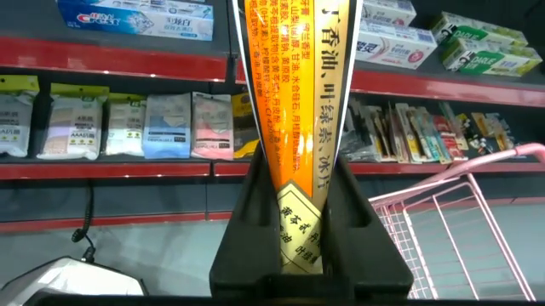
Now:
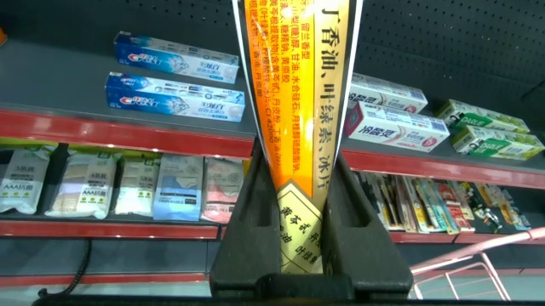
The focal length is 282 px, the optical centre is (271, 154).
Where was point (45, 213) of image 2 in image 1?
[37, 156]
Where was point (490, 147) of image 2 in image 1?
[483, 61]
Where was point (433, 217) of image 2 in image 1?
[426, 147]
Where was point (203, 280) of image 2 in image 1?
[205, 220]
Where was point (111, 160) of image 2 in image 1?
[95, 103]
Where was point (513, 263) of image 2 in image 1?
[504, 193]
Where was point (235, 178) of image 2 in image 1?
[224, 115]
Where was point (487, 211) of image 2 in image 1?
[482, 141]
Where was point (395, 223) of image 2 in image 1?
[388, 154]
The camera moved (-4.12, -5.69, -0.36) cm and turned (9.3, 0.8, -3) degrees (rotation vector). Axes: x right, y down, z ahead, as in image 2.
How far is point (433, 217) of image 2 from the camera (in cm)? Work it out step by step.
Match in image 1: (426, 147)
Lens distortion: small
Without the rotation = (426, 147) rotated by (-9.3, -0.8, 3) degrees = (422, 201)
Parallax in y = 201 − 217 = -16 px
Pixels from centre = 201 − 154 = 47 px
Depth = (focal length × move down − pixels from centre × move ahead) / parallax = (282 × (-5.69) − 47 × (-0.36)) / (-16) = (-1604.58 − (-16.92)) / (-16) = -1587.66 / (-16) = 99.2 cm
